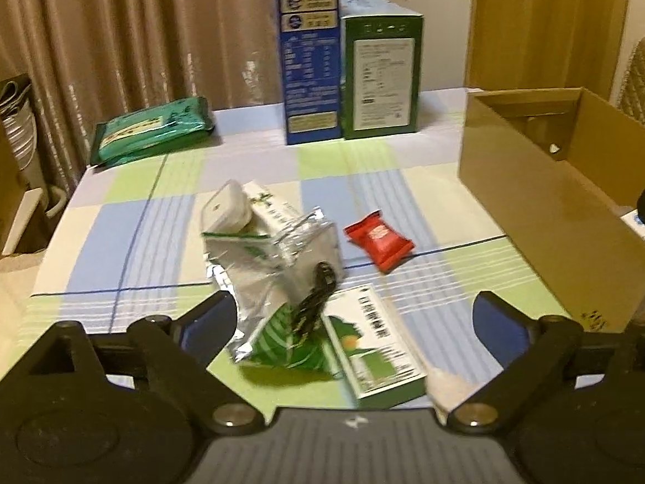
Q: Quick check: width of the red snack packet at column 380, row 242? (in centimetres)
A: ~3.9 centimetres
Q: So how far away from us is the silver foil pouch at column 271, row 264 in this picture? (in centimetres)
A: ~35.1 centimetres
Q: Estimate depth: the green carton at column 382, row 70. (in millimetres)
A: ~592 millimetres
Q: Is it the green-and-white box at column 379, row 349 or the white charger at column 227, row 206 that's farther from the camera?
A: the white charger
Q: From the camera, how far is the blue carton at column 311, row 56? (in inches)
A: ~22.1 inches
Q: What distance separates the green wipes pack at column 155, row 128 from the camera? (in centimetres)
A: ~58.4 centimetres
